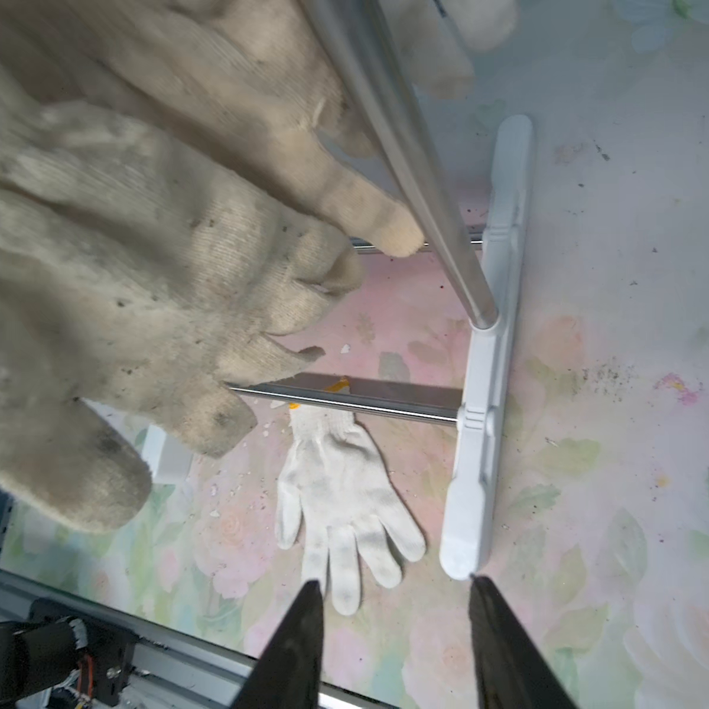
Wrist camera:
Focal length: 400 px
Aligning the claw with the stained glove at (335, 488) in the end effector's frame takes 2.1 in to the left and 7.6 in down.
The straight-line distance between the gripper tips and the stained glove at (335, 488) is 12.4 in.
